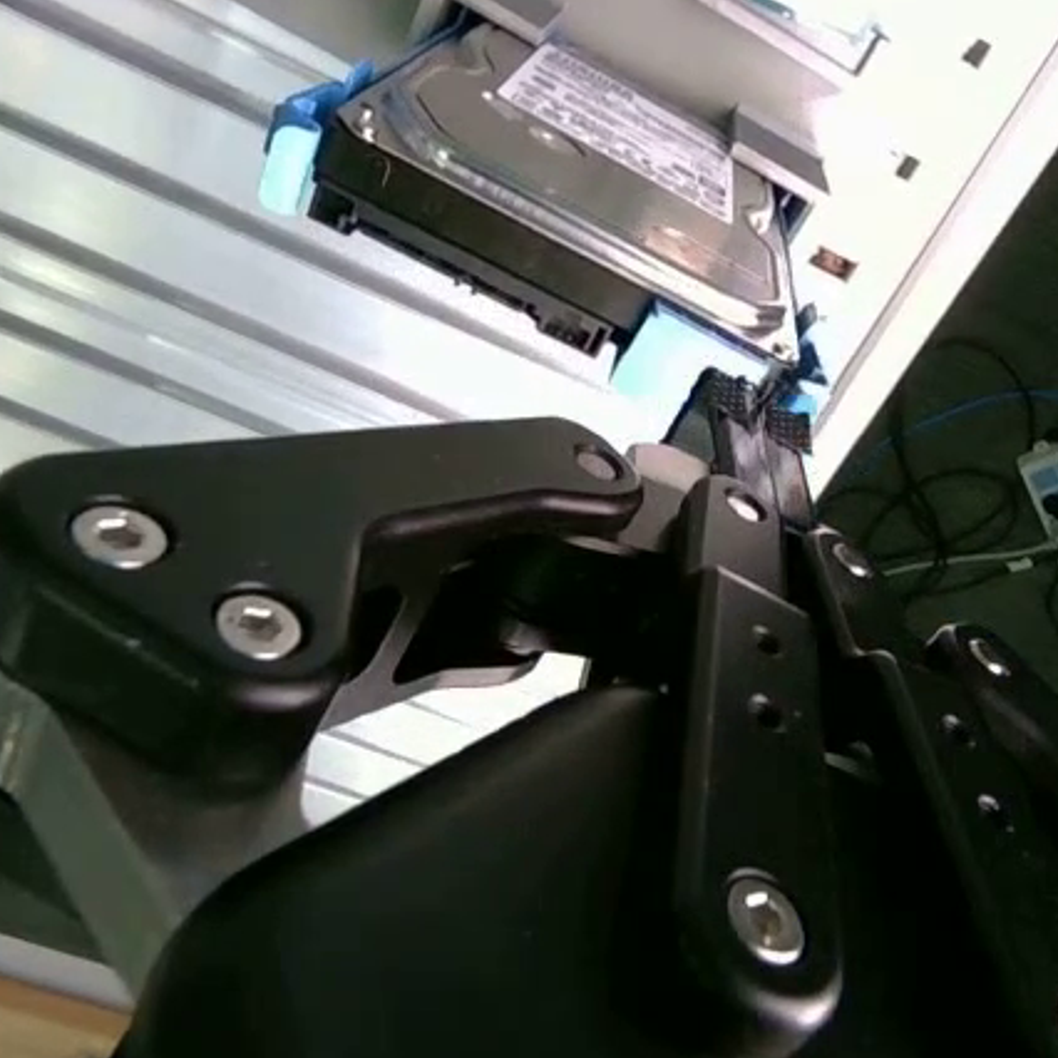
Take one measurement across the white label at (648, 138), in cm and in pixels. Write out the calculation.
Real size ≈ 6.0 cm
Opposite edges: (520, 65), (728, 183)
Apparent size = √((728 − 520)² + (183 − 65)²) = 239 px
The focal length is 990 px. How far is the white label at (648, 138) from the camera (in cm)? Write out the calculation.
Distance = focal length × real size / apparent size = 990 × 6.0 / 239 = 24.9 cm
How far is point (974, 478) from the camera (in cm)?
130.5
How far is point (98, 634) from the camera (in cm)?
6.6
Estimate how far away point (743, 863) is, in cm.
6.9
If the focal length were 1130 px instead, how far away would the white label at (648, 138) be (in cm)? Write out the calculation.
Distance = focal length × real size / apparent size = 1130 × 6.0 / 239 = 28.4 cm
